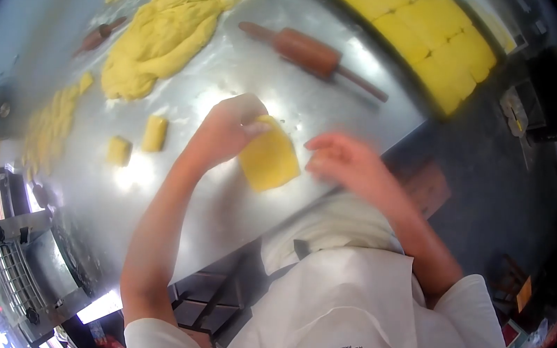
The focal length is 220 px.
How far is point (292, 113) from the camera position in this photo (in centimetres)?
40.1

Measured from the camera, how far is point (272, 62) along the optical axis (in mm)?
395

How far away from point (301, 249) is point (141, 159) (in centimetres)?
42.2

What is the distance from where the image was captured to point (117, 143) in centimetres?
44.9

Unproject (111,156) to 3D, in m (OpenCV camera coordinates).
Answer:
(-0.452, -0.051, 0.454)

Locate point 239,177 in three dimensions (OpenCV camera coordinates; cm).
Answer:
(-7.5, 0.7, 40.7)

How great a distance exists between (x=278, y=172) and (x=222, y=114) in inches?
6.41

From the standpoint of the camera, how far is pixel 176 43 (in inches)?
14.57

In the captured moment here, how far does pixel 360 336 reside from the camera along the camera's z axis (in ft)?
0.547

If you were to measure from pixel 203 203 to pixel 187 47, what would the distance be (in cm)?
34.6

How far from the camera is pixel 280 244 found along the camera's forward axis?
18.47 inches

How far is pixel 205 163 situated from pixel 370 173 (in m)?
0.216

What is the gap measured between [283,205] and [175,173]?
214mm

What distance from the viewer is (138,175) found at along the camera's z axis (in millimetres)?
450

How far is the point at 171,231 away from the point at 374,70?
0.471m

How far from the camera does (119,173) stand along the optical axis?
45.6 centimetres

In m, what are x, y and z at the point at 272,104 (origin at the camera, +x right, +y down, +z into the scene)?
(-0.010, -0.135, 0.403)

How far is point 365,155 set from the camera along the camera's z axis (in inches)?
10.59
